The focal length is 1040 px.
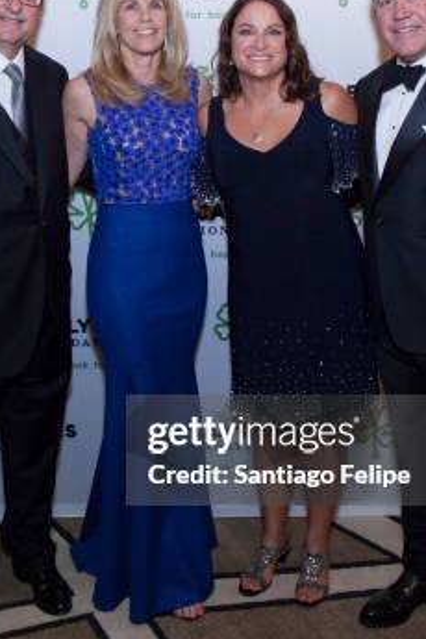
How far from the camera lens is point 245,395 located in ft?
9.91

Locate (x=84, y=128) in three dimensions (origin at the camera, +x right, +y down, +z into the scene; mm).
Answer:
(-361, -535, 2896)

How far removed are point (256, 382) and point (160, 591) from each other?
2.19ft

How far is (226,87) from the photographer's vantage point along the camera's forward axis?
9.46 ft

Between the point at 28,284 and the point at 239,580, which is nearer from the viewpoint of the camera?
the point at 28,284

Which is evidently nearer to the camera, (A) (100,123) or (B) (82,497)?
(A) (100,123)

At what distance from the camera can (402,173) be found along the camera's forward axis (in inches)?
98.2

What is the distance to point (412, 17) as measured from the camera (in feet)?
8.07

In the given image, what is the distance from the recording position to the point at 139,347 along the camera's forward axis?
291 cm

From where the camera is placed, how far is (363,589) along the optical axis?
319 cm

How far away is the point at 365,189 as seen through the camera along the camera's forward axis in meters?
2.70

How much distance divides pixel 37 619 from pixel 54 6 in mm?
1884

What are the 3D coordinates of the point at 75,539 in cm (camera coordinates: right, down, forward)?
(-47, 75, 360)

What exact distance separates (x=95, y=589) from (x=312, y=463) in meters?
0.75

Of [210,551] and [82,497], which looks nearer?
[210,551]

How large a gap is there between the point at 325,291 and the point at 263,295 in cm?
17

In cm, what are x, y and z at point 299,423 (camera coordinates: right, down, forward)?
(25, 30, 301)

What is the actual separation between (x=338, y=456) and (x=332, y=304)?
1.57 feet

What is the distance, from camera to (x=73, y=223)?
3.54 metres

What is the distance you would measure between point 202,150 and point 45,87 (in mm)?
467

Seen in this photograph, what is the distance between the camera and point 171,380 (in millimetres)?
2966
